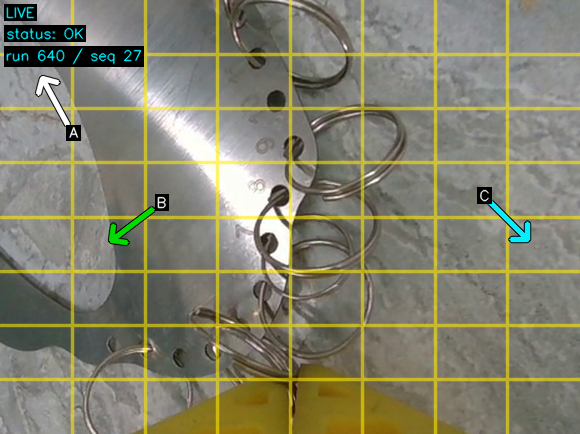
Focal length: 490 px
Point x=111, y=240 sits 12 centimeters from the camera.
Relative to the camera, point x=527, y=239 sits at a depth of 8 centimeters.
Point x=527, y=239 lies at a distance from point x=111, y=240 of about 9 centimeters.
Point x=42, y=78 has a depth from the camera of 12 centimeters.
